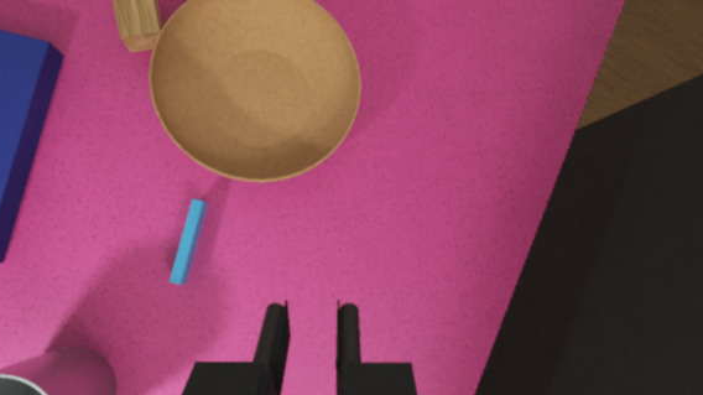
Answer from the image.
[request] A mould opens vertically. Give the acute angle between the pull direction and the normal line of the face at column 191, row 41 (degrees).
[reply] 40°
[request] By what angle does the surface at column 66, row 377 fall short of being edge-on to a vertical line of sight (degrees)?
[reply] 1°
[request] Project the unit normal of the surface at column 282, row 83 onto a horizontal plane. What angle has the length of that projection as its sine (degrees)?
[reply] 0°
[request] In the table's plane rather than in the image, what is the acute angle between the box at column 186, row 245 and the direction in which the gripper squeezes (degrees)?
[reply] 77°
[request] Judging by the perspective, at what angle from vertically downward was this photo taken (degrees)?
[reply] 14°
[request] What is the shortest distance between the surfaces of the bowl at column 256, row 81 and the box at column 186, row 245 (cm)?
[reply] 3 cm
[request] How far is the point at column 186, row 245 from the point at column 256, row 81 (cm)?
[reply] 16 cm
